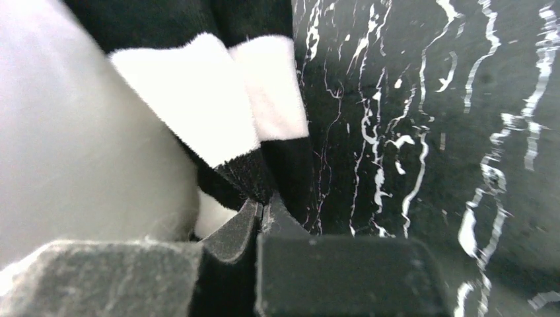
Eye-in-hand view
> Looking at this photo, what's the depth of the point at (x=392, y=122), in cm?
22.6
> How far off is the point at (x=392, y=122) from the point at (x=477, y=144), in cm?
6.5
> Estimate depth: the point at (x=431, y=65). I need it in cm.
20.5
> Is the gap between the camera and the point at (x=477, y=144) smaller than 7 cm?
no
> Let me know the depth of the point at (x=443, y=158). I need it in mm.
188
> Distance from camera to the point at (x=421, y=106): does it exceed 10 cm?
yes
